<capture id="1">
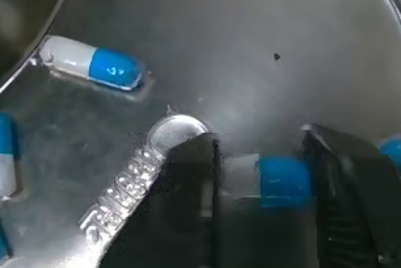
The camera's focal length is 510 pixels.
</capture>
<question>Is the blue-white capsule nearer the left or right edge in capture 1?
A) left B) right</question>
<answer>A) left</answer>
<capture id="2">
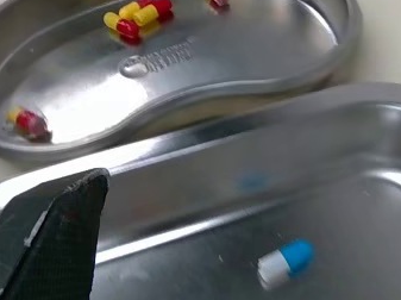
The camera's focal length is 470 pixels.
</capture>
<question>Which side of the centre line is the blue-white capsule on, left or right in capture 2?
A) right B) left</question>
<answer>A) right</answer>
